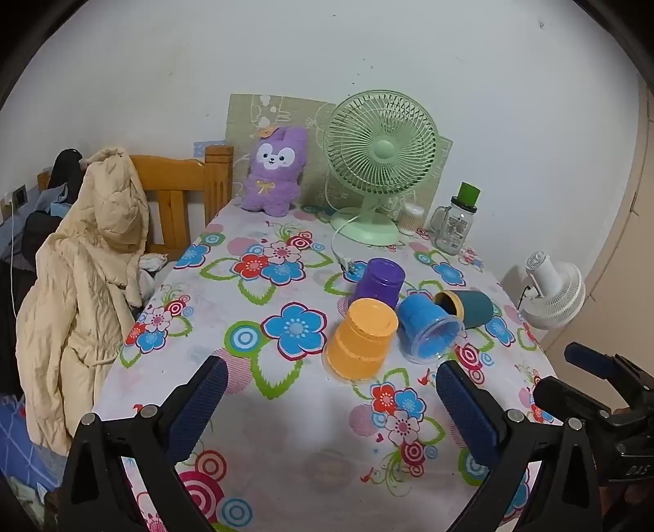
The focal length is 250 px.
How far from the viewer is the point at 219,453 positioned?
0.164m

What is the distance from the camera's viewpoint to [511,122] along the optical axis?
1.670 ft

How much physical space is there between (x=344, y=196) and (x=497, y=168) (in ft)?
1.614

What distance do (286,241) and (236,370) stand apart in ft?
0.973

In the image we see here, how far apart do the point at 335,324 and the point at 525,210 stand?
0.811 meters

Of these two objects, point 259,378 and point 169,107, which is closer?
point 259,378

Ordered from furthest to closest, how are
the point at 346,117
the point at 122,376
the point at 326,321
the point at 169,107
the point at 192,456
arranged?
the point at 169,107
the point at 346,117
the point at 326,321
the point at 122,376
the point at 192,456

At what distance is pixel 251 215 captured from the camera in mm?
564

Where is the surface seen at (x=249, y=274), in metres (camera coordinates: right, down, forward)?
(-0.124, 0.012, 0.388)

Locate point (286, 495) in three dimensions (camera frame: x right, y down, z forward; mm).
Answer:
(-36, 193, 145)

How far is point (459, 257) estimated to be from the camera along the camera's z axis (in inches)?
23.91

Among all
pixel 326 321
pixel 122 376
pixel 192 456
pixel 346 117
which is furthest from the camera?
pixel 346 117

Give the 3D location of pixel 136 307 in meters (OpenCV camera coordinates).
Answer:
(-0.414, 0.081, 0.426)

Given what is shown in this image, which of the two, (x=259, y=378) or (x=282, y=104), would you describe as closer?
(x=259, y=378)

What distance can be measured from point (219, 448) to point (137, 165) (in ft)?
2.422

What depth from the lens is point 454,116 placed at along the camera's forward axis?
0.530 metres

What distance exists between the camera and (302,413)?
0.723 feet

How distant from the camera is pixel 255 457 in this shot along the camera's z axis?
0.560 ft

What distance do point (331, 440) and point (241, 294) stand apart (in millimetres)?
233

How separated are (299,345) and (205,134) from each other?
598mm

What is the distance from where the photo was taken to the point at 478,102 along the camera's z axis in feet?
1.625

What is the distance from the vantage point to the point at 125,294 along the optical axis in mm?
409

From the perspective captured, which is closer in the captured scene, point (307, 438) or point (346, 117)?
point (307, 438)
